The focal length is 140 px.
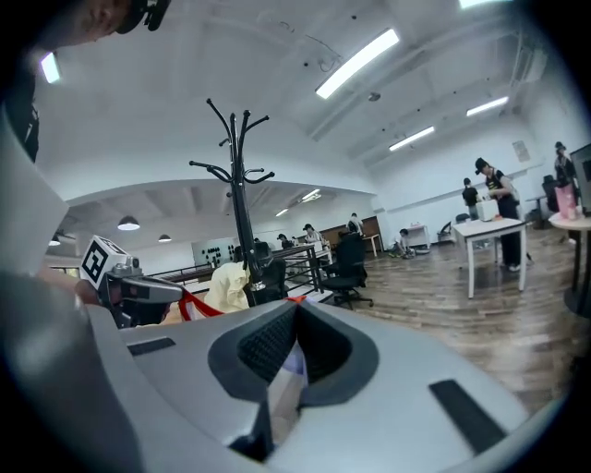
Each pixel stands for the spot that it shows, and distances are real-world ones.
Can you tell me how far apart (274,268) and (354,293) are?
153.3 cm

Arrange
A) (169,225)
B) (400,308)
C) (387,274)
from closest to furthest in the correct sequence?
1. (400,308)
2. (387,274)
3. (169,225)

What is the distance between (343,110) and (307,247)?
2.782 metres

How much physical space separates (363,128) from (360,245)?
2950 mm

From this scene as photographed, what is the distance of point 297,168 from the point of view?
2.525 meters

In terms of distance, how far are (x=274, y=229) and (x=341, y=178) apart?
4.332 metres

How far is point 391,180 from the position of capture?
404.7cm

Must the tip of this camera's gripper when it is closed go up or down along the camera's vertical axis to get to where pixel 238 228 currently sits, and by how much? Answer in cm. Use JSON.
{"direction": "up", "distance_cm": 7.4}

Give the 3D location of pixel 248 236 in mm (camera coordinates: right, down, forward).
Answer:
(-166, 5, 460)

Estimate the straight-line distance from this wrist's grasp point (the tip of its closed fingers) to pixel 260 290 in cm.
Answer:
38.5

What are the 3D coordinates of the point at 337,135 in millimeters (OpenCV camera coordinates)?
(998, -2482, 2987)

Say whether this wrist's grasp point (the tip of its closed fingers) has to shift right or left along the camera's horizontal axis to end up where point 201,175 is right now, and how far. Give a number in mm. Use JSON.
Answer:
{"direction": "left", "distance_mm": 1236}

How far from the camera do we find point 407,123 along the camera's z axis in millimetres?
2383

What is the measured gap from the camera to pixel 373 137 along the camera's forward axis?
122.29 inches

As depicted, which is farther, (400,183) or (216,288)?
(400,183)

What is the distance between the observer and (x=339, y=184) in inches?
125.10

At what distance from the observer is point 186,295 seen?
0.189 m

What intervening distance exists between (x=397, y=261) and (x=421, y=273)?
1.195m

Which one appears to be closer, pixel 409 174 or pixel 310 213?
pixel 409 174

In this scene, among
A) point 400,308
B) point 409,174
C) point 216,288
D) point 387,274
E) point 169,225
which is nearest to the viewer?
point 216,288

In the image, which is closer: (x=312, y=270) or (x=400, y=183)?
(x=312, y=270)

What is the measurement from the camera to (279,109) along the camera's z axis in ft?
7.073

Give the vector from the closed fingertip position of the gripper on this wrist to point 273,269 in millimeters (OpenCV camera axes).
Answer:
(-196, 244, 1058)

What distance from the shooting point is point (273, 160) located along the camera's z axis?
2.251 metres

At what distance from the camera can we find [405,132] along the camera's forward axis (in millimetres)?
2696

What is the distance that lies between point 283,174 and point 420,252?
4109 millimetres

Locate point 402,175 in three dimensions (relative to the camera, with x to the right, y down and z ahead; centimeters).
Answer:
(340.3, -194.0, 371.4)
